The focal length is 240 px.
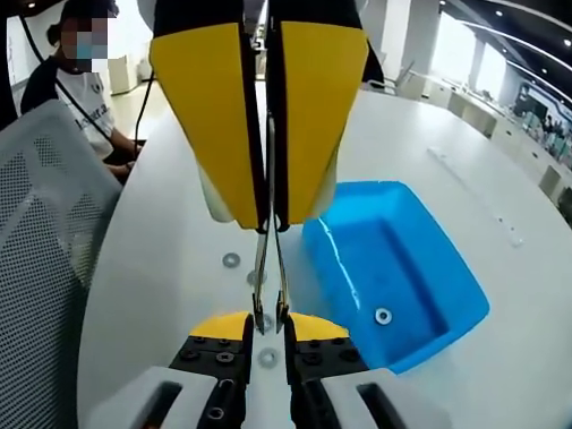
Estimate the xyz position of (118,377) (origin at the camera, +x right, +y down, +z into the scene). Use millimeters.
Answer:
(-120, 123, 112)

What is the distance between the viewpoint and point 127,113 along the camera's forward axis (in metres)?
2.294

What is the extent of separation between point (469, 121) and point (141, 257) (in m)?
3.506

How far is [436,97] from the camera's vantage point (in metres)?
2.460

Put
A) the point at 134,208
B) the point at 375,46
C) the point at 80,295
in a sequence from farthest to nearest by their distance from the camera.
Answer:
the point at 375,46 > the point at 134,208 > the point at 80,295

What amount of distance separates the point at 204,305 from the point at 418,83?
401.6 cm

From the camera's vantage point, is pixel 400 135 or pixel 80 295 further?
pixel 400 135

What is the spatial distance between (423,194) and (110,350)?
1.377 ft

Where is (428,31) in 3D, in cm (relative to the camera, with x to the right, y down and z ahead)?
(250.7, -306.6, 260.9)

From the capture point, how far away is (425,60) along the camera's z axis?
293.9cm

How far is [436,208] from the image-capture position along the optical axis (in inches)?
11.85

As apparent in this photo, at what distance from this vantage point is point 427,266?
0.662 ft

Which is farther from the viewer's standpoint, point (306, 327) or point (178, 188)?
point (178, 188)

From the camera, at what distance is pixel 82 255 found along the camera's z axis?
0.608 ft

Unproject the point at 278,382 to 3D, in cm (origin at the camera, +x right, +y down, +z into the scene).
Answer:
(-0.4, 11.7, 13.7)

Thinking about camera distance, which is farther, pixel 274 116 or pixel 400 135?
pixel 400 135

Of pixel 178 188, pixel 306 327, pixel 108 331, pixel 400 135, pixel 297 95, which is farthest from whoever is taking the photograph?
pixel 400 135

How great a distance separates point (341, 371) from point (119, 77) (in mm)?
4394

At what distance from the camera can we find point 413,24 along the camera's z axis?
254.9cm

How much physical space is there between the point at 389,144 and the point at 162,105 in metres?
2.924

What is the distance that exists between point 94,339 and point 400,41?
443.8cm

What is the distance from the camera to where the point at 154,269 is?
0.617 feet

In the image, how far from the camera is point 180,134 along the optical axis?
379 mm
